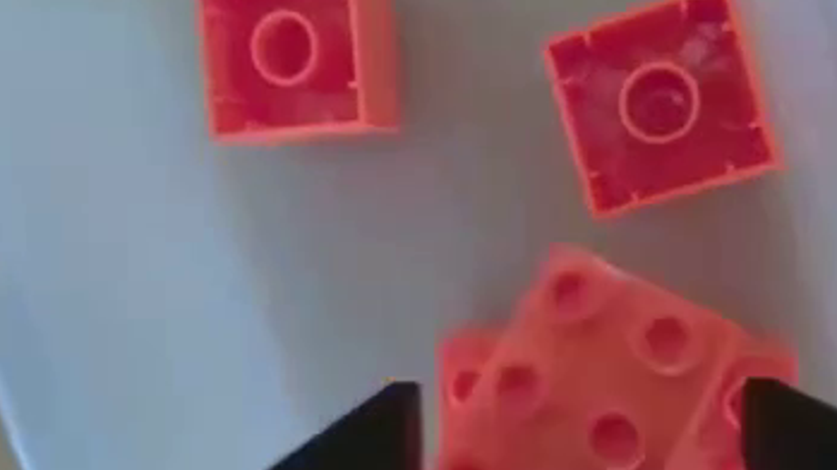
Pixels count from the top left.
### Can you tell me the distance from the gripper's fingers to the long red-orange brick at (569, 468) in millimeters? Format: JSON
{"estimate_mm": 14}

